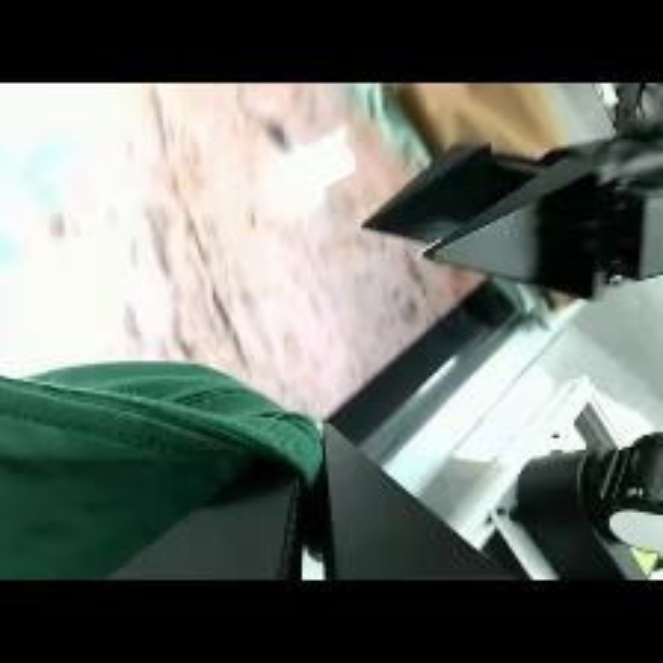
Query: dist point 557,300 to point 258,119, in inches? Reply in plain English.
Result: Straight line: 14.9 inches.
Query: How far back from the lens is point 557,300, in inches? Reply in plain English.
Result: Approximately 30.9 inches.
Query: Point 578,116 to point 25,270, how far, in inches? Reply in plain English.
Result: Looks like 31.1 inches.
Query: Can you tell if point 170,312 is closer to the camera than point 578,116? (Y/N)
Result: Y.
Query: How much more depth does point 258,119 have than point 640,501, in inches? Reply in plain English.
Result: 4.0 inches farther.
